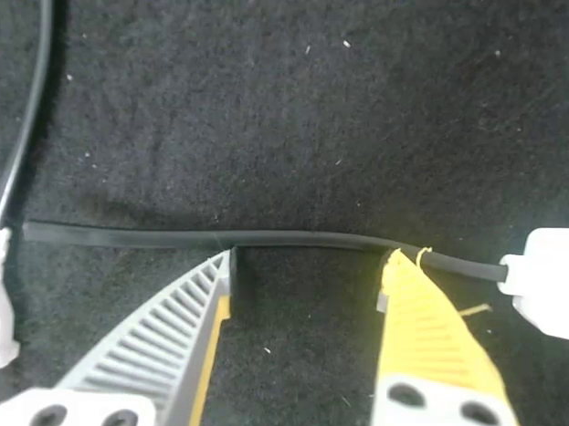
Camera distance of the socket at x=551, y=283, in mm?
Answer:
113 mm
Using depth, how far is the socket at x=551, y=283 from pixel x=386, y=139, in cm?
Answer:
5.8 cm
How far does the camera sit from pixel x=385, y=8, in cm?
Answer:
11.0 cm
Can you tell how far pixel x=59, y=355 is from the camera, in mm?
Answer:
125 mm
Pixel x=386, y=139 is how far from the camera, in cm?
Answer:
11.8 cm
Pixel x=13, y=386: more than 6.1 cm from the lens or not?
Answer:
Yep
